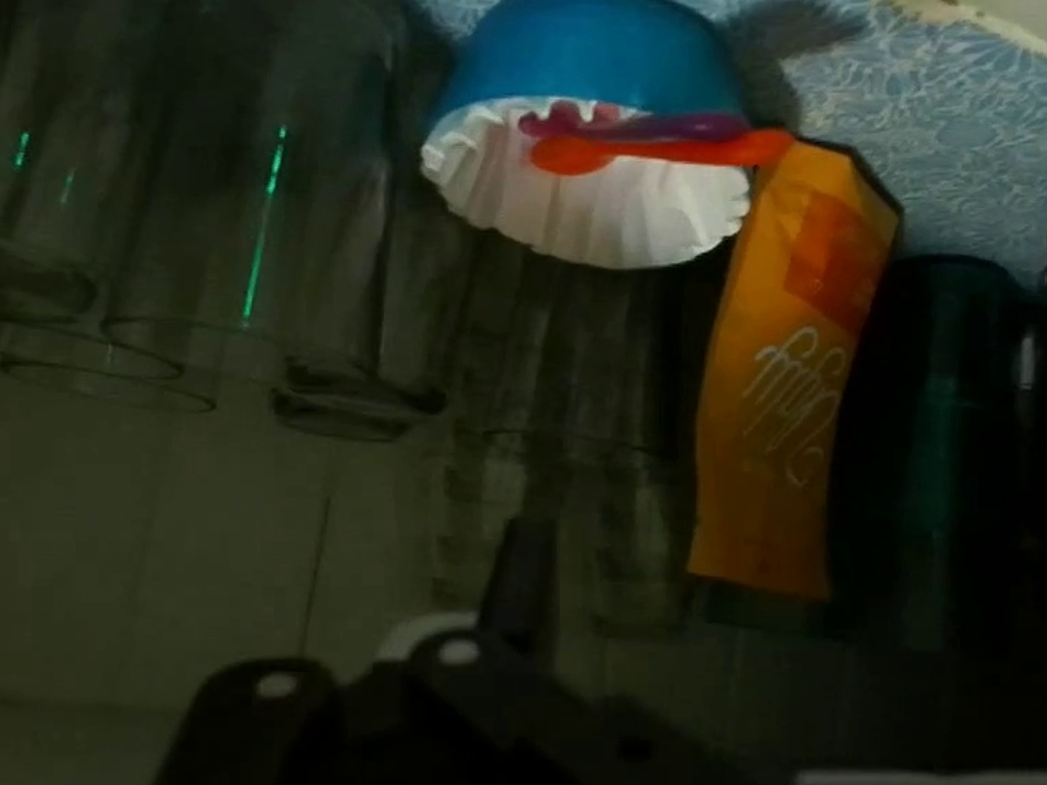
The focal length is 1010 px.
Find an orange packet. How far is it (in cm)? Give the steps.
Location: (819, 230)
Edges: (747, 585), (829, 150)
Size in pixels = sqrt((829 - 747)^2 + (585 - 150)^2) = 443 px
Physical size ≈ 17.7 cm
Depth = focal length * physical size / size in pixels = 1010 * 17.7 / 443 = 40.4 cm
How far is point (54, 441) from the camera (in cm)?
48.4
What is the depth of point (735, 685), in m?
0.60
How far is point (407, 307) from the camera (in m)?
0.39
